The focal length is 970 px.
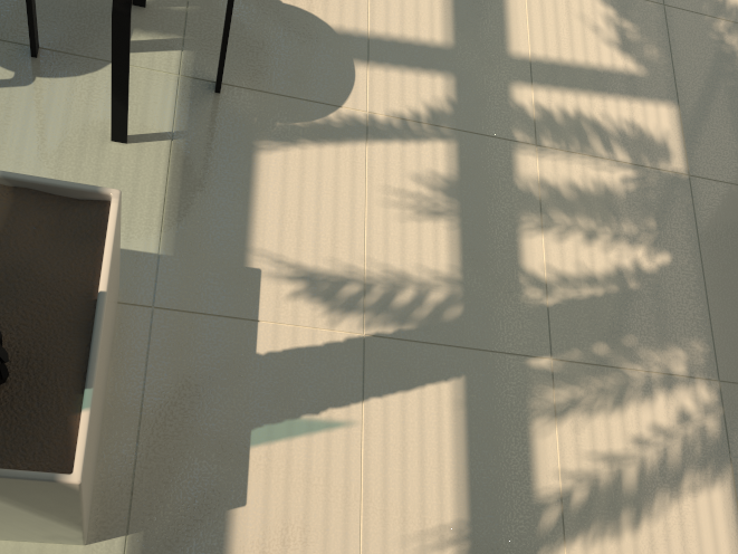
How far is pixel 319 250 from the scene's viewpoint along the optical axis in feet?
13.4

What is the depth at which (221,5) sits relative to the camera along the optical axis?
15.2 feet

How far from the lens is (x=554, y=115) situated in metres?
4.83

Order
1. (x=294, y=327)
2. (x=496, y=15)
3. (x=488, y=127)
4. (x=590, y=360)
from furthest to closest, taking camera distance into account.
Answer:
(x=496, y=15) > (x=488, y=127) > (x=590, y=360) > (x=294, y=327)

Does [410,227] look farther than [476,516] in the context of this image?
Yes

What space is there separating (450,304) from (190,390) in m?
1.15

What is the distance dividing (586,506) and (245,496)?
1.36 m

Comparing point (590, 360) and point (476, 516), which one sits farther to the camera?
point (590, 360)

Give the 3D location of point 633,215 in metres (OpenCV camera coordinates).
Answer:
(1.26, -0.29, 4.64)

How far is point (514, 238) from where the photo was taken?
14.4ft

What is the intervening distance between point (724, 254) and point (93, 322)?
303cm

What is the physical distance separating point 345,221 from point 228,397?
0.97 m

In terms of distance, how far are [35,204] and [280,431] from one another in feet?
3.78

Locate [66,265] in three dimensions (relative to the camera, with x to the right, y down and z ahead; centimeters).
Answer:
(-93, -3, 310)

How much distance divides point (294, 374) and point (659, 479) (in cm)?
158

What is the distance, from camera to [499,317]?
4.15 meters

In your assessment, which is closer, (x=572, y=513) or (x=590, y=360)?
(x=572, y=513)

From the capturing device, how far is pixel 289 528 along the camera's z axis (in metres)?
3.46

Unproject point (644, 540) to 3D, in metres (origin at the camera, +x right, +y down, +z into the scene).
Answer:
(1.11, 1.05, 3.77)

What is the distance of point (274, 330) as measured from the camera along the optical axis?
3.86 metres

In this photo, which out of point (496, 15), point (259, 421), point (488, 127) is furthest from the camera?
point (496, 15)

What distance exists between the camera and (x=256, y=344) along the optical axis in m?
3.81

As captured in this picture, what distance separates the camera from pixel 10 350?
2.93 metres
